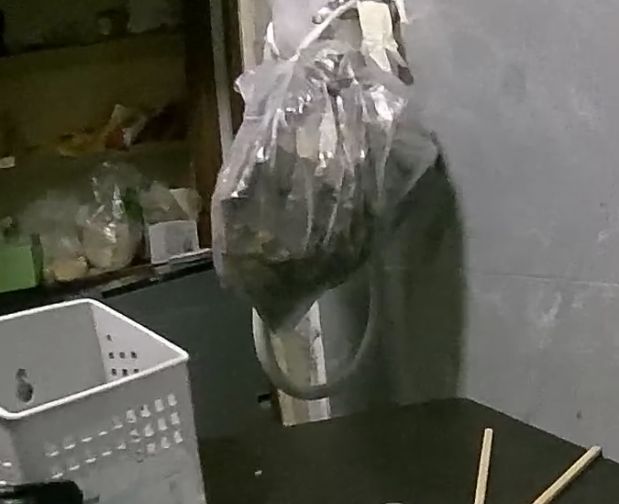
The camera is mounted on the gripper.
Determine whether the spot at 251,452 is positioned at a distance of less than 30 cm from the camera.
No
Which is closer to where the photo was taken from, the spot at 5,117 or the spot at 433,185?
The spot at 433,185
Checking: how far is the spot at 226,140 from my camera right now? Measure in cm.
211.2 cm
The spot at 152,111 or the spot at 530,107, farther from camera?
The spot at 152,111
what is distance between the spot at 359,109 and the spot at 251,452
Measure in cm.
34.2 cm
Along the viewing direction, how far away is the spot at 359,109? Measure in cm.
65.3 cm
